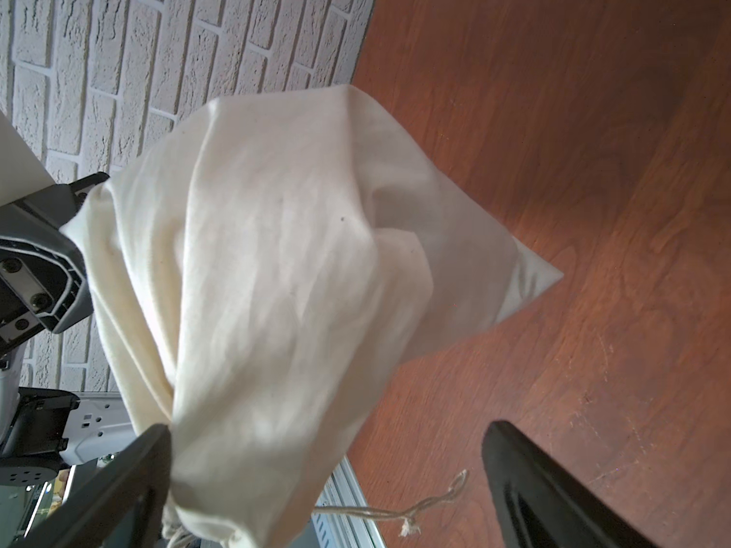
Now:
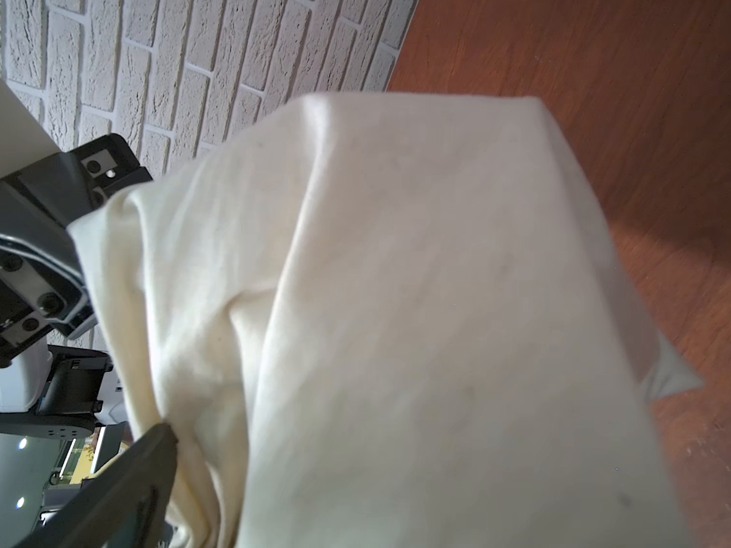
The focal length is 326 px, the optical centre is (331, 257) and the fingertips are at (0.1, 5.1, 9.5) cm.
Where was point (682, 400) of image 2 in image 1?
[564, 381]
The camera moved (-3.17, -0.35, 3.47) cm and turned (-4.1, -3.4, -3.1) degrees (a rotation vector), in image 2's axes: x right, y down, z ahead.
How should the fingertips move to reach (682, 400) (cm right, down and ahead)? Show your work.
Match in image 1: (564, 381)
Lens distortion: small
Without the rotation = (564, 381) rotated by (4.1, 3.4, 3.1) degrees = (581, 373)
Parallax in x = 581 - 682 = -101 px
Pixels from centre = 581 - 331 = 250 px
Depth = (focal length × move right - pixels from centre × move ahead) / parallax = (326 × (-3.17) - 250 × 3.47) / (-101) = (-1033.42 - 867.5) / (-101) = -1900.92 / (-101) = 18.8 cm
Right of the camera ≈ 20.3 cm
Down from the camera ≈ 7.8 cm
From the fingertips = (right, down, depth) - fingertips = (20.3, 7.8, 18.8) - (0.1, 5.1, 9.5) = (20.2, 2.7, 9.3) cm
Would the fingertips close on that exact spot? no
